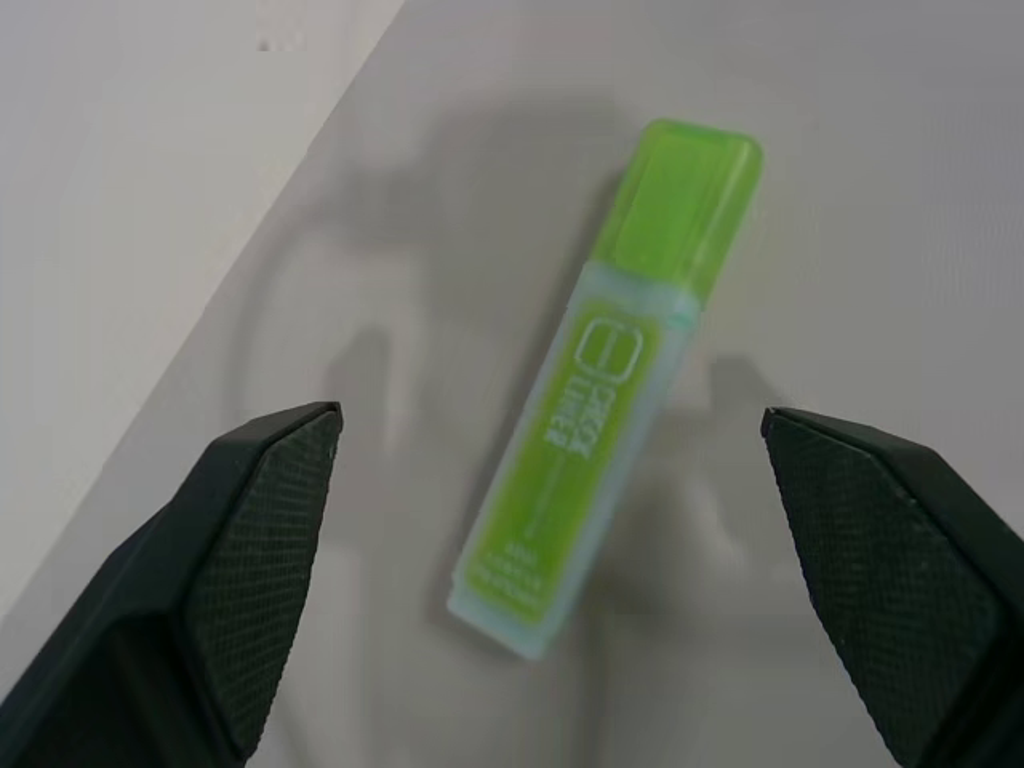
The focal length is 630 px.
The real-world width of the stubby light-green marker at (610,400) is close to 2.4 cm.
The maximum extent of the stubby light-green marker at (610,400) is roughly 10.9 cm.
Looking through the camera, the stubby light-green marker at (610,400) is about 12.1 cm away.
